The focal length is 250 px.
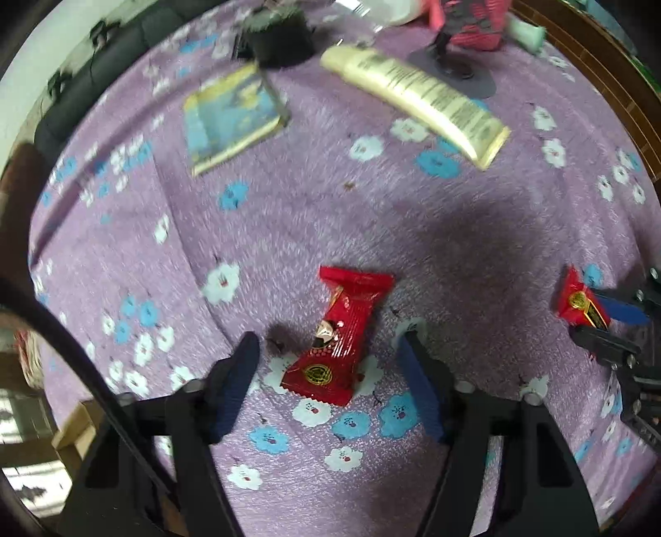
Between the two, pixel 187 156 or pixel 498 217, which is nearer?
pixel 498 217

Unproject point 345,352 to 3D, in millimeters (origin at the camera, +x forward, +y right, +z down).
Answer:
(110, 8, 36)

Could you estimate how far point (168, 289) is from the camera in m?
0.146

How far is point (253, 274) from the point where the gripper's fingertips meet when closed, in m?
0.053

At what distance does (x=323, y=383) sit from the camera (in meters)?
0.109

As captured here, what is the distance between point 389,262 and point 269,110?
138 mm

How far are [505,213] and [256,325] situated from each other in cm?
15.6

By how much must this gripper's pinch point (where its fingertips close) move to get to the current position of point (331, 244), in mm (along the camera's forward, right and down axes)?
(3, 2, -50)

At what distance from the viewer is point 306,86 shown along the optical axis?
0.160 m

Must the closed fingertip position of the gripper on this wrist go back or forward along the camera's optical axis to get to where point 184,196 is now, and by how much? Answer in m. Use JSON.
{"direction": "forward", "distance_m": 0.028}

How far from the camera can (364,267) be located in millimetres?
129

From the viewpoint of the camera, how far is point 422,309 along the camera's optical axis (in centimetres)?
12.1

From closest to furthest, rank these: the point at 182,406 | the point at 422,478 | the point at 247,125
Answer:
the point at 182,406 → the point at 422,478 → the point at 247,125

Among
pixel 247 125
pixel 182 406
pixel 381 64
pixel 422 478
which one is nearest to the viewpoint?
pixel 182 406

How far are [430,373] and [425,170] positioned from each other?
4.27 inches

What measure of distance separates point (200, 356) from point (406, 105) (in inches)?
7.95

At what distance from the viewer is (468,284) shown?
4.68 inches

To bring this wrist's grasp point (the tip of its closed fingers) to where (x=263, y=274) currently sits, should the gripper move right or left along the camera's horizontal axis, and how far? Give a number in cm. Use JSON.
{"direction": "left", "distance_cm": 3.5}

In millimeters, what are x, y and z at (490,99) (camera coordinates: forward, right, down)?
(136, 129, -138)

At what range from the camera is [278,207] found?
0.143 metres

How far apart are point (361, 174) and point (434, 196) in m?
0.043

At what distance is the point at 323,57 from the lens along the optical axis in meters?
0.140

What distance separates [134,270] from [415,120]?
23.2cm

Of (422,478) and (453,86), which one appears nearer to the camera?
(422,478)

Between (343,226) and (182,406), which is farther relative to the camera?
(343,226)

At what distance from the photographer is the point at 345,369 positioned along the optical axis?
10.9 centimetres

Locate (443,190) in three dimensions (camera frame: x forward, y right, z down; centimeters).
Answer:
(12.8, 6.5, -4.6)
